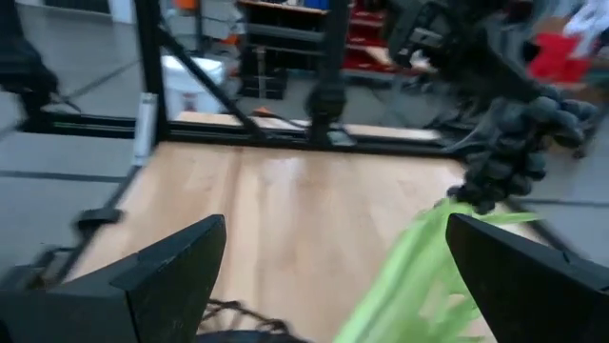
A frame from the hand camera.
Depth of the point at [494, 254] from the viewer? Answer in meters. 0.082 meters, roughly.
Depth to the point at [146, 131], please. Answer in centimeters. It's 58.9 centimeters away.
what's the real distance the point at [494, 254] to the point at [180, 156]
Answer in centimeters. Roughly 61.8 centimeters.
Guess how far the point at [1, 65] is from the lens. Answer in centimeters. Estimated at 54.8 centimeters.
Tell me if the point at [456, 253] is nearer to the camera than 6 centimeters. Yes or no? no
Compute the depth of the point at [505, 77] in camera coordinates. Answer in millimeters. It's about 261 millimeters away.
